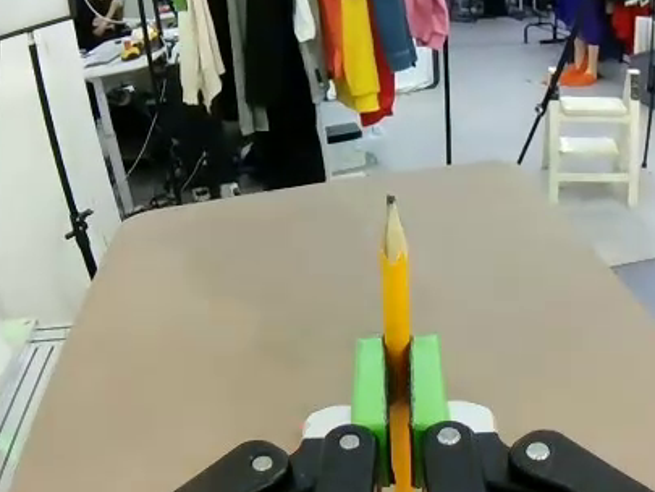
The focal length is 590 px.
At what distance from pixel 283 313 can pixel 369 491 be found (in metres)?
0.515

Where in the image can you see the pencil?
[395,293]

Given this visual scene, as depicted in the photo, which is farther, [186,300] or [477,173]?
[477,173]

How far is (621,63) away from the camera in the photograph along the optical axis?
4.443 m

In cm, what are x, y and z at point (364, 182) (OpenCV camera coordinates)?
(5.4, -9.3, 85.8)

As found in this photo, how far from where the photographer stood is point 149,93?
339.0 centimetres

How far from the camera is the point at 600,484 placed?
0.088 m

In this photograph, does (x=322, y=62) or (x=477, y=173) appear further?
(x=322, y=62)

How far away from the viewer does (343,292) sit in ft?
2.048

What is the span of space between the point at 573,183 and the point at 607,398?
2578 mm

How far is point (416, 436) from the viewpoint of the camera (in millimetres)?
115

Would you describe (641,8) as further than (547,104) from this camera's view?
Yes

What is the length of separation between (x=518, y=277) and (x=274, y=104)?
1381 millimetres

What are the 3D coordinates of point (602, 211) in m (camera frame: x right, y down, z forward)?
(1.262, -0.151, 2.510)

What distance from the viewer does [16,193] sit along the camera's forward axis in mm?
1453

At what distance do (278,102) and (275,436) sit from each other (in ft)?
4.971

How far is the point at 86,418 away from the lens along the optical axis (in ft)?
1.656

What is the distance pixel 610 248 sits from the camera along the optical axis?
2.239 metres
